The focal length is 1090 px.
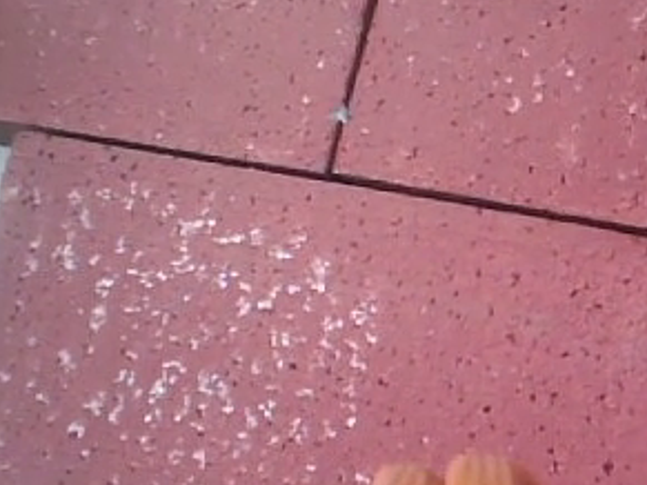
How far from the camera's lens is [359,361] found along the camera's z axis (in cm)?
29.9

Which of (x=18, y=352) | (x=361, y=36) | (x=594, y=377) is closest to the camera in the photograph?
(x=594, y=377)

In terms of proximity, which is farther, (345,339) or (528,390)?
(345,339)

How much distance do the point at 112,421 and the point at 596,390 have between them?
0.145 m

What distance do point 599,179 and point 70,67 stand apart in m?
0.181

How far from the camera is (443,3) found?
1.021ft

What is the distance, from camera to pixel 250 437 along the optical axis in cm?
30.9

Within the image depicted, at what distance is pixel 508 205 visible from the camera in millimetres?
291

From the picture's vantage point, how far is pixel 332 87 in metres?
0.322

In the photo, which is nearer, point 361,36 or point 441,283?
point 441,283

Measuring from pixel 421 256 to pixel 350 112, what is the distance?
0.163 ft

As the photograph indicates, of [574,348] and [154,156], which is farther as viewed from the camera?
[154,156]

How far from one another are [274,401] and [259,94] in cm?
9.2

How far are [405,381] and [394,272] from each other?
1.19 inches

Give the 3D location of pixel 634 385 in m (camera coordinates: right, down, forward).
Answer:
(0.076, 0.035, 0.262)

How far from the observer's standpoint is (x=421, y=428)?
0.940 ft

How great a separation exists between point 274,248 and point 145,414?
0.202ft

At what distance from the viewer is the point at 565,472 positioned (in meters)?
0.266

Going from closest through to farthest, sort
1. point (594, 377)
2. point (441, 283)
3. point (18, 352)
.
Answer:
point (594, 377)
point (441, 283)
point (18, 352)

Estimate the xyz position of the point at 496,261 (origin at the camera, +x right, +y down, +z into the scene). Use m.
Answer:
(0.046, 0.005, 0.286)

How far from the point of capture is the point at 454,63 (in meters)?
0.305

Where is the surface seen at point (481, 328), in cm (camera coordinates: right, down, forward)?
(4.1, 2.3, 28.4)

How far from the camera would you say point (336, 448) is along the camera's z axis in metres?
0.296
